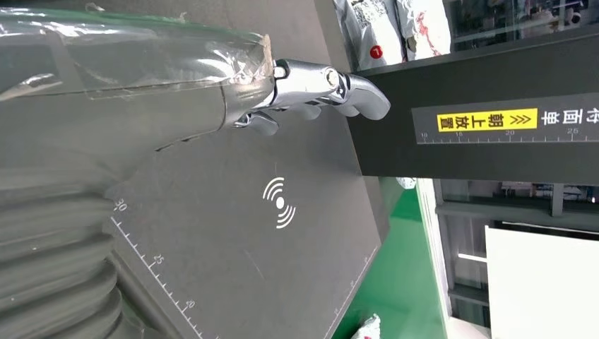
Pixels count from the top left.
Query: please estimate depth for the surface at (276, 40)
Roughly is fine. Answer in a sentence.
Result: The distance from the camera to the surface at (276, 40) is 29 centimeters.
